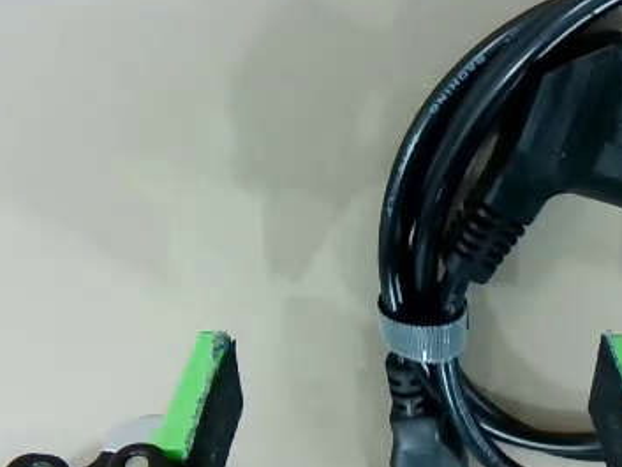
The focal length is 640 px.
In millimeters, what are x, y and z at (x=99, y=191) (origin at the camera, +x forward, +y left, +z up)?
(165, 57, 11)

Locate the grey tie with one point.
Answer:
(420, 339)

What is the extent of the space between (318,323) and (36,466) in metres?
0.092

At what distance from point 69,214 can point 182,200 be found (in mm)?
35

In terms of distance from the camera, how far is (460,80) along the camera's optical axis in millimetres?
131

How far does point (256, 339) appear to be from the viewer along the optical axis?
0.177 m

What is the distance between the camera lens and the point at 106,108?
15.5 centimetres

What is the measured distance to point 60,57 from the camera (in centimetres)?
15.1

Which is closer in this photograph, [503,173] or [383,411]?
[503,173]

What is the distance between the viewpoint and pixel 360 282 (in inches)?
6.52

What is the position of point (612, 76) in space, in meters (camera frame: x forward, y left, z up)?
(0.111, -0.058, 0.030)

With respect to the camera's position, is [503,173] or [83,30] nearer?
[503,173]

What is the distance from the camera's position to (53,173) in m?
0.164

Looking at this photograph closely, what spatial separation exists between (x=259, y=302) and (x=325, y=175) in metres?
0.041

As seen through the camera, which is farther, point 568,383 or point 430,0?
point 568,383

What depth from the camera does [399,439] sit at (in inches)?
6.56

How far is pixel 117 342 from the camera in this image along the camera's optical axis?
7.26 inches

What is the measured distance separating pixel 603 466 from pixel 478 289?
0.084m
